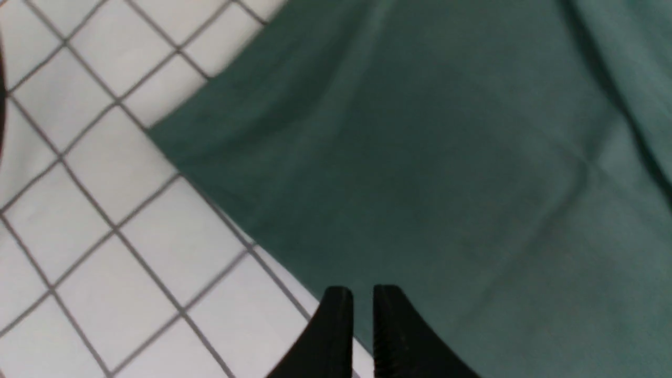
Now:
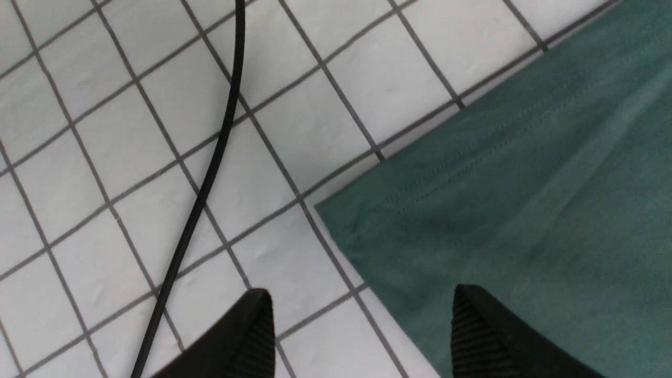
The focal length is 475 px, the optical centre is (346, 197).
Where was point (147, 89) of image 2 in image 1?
out of view
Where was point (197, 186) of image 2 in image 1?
out of view
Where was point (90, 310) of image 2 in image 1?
out of view
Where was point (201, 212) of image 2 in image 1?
out of view
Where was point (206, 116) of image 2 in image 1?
out of view
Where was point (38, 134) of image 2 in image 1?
out of view
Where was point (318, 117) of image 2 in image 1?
[63, 85]
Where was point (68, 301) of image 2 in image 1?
out of view
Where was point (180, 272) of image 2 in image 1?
out of view
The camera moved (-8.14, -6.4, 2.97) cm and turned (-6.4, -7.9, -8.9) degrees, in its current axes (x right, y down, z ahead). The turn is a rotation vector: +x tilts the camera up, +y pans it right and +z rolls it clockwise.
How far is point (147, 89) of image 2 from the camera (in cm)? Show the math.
Same point in image 1: out of view, so can't triangulate
Depth ≈ 23.1 cm
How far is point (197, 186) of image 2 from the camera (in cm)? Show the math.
Same point in image 1: out of view, so can't triangulate
Depth ≈ 22.0 cm
